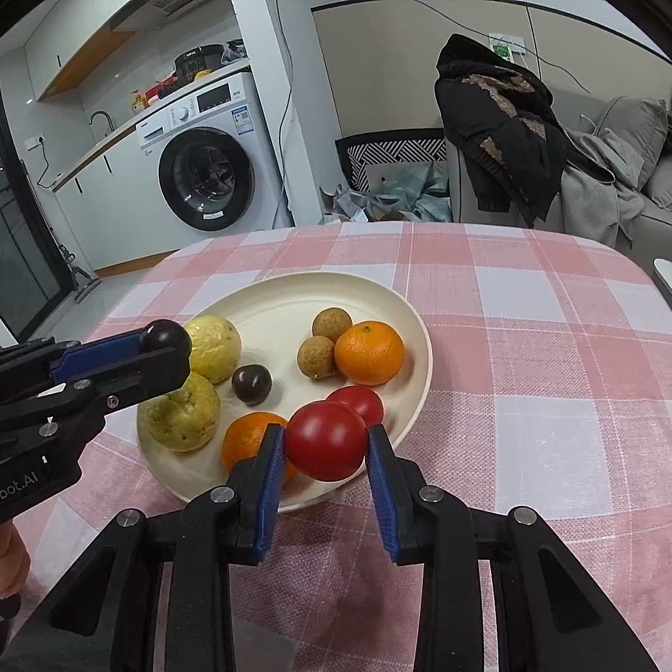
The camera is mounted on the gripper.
Q: For the red tomato at (325, 437), is its width over 1 centimetre? True or false?
A: True.
Q: I'd like the distance from the camera to the cream plate at (273, 314).
A: Roughly 25.8 centimetres.
Q: Which lies at a shorter distance from the camera: the washing machine at (219, 141) or the red tomato at (325, 437)?
A: The red tomato.
